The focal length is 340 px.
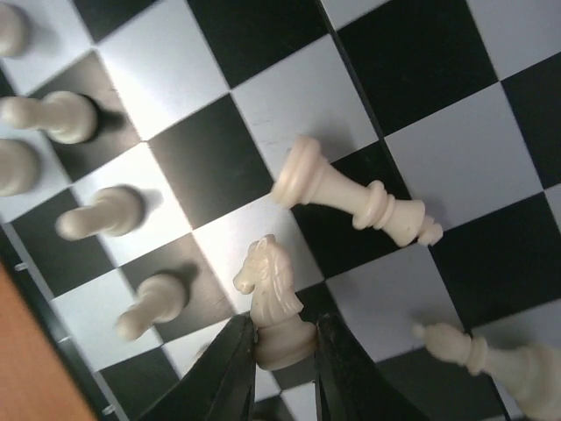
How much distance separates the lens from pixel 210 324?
0.116m

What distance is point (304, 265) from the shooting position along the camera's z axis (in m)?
0.106

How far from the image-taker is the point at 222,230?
10.8 centimetres

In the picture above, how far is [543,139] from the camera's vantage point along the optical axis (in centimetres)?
8.9

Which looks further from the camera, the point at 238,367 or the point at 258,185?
the point at 258,185

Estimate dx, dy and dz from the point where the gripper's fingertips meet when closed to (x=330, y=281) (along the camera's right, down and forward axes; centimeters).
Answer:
(1.4, -1.2, 1.0)

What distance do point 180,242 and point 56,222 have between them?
4.6cm

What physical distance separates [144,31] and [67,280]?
8.8 cm

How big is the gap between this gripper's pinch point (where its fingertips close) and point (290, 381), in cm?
3.2

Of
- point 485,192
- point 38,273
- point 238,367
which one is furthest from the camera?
point 38,273

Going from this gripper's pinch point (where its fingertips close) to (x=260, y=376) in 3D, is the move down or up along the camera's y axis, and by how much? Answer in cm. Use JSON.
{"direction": "down", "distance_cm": 2.3}

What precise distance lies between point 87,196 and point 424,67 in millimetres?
110

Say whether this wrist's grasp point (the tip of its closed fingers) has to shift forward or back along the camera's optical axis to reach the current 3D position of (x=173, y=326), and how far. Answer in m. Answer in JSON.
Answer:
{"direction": "forward", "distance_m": 0.023}

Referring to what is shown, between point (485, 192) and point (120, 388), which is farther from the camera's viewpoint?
point (120, 388)

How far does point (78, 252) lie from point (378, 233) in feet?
0.331

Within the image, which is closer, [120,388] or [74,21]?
[74,21]

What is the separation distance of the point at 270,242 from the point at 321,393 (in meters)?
0.040

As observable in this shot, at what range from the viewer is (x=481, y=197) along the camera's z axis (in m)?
0.094

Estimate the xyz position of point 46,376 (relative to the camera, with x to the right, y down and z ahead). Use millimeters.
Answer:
(-107, 76, 155)

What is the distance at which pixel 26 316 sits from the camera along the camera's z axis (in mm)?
150

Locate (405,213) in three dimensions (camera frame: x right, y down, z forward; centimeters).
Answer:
(3.2, 0.1, 8.9)

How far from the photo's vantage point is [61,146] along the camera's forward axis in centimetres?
11.2

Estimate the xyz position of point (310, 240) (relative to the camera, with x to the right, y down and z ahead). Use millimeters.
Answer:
(9, 9, 104)

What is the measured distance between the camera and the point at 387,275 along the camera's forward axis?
0.103m

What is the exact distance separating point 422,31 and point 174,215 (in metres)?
0.088

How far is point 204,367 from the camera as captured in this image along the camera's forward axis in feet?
0.203

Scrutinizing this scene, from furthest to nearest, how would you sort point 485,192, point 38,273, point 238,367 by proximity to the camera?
point 38,273
point 485,192
point 238,367
